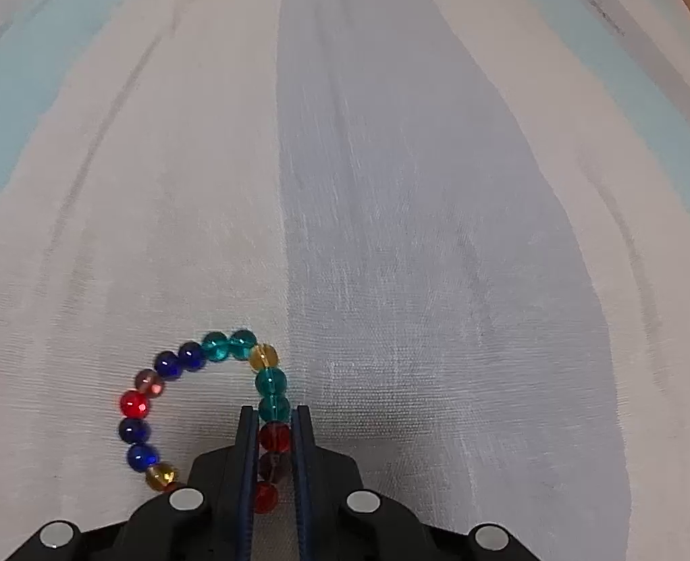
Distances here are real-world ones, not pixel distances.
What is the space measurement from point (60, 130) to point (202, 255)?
0.132m

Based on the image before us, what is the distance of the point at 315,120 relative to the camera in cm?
20.6

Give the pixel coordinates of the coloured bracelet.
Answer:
[167,365]

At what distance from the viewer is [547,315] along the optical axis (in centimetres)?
17.0

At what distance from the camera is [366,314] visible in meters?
0.156

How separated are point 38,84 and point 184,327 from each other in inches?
8.99

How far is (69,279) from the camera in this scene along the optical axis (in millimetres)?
143

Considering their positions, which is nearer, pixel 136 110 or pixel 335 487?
pixel 335 487

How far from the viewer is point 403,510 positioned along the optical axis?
0.069m

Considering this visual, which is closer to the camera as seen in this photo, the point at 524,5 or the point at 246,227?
the point at 246,227

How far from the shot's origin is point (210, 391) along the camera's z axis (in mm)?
133

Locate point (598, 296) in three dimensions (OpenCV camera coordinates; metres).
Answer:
(0.128, 0.005, 0.181)

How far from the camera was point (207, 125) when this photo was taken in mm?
195

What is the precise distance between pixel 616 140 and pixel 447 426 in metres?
0.267

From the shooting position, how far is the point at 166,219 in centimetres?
16.3

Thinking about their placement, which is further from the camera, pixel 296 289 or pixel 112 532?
pixel 296 289

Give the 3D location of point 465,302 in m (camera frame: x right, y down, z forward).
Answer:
(0.049, 0.008, 0.166)

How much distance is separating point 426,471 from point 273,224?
112mm
